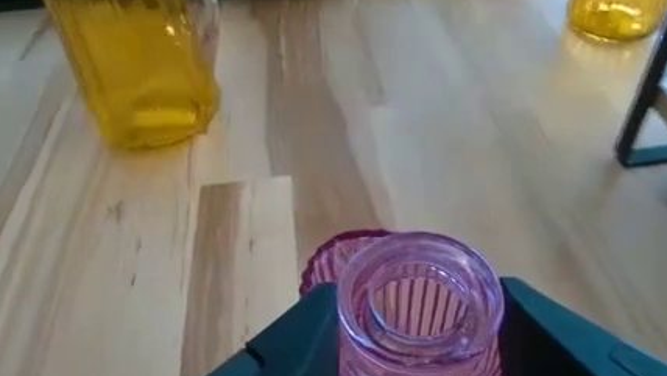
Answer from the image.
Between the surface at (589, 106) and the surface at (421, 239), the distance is 0.21 m.
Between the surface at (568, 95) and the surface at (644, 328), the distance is 0.15 m.
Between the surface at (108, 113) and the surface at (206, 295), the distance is 0.12 m.
